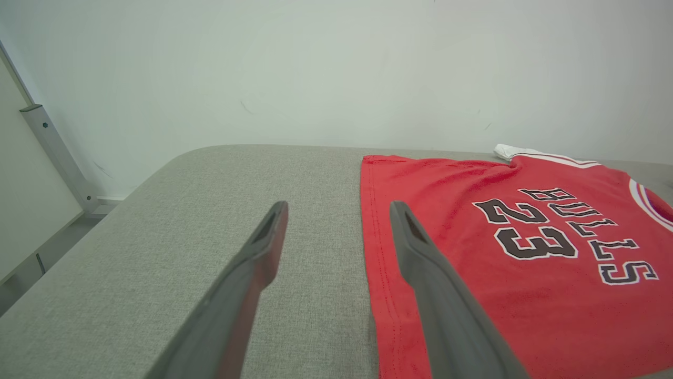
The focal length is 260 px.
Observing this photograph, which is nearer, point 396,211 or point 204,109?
point 396,211

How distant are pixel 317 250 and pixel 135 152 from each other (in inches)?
25.29

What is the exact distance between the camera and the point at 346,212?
0.284m

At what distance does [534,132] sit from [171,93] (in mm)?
834

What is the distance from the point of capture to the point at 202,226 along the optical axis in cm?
27.2

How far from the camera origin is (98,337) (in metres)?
0.181

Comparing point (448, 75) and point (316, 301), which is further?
point (448, 75)

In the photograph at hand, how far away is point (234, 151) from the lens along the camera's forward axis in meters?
0.428

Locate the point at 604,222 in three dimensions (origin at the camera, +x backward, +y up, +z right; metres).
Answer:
(-0.269, -0.045, 0.301)

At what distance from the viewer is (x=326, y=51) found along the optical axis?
1.677 feet

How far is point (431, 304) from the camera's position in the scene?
0.223ft

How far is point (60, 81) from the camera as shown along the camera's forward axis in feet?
1.794

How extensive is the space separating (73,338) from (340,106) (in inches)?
20.65

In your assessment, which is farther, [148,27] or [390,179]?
[148,27]

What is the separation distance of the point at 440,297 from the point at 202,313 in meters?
0.059

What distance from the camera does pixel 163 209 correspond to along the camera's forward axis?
303mm

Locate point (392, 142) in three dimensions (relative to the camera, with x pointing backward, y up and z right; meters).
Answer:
(-0.608, 0.093, 0.138)
